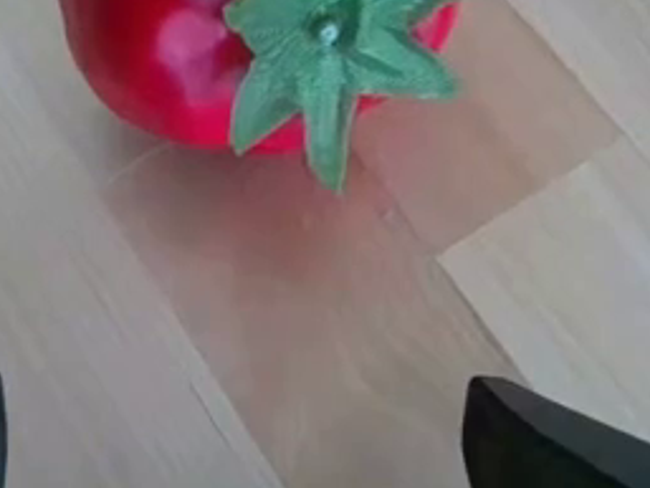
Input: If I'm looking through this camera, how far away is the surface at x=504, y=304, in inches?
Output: Around 6.4 in.
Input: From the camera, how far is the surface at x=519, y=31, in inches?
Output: Around 7.2 in.
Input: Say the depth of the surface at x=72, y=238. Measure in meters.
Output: Around 0.156 m.
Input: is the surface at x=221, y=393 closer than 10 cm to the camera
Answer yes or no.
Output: No.
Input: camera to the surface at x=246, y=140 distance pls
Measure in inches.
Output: Around 5.3 in.
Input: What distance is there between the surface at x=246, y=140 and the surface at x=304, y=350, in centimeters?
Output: Around 4.2 cm.
